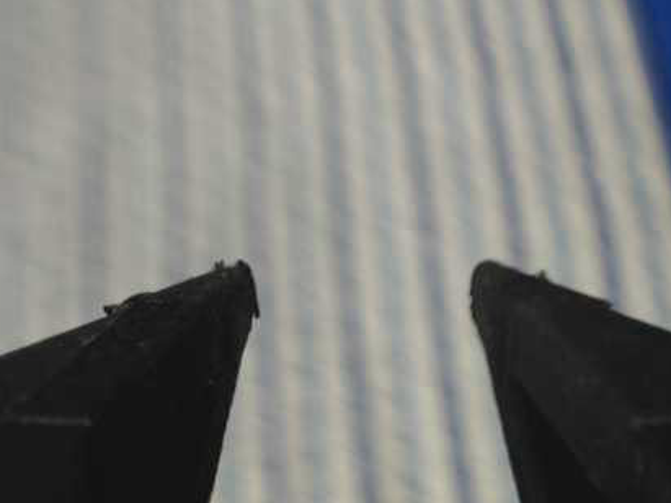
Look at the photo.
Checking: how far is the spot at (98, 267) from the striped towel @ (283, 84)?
8.9 centimeters
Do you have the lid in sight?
no
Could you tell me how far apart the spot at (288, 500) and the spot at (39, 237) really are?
12.0 centimeters
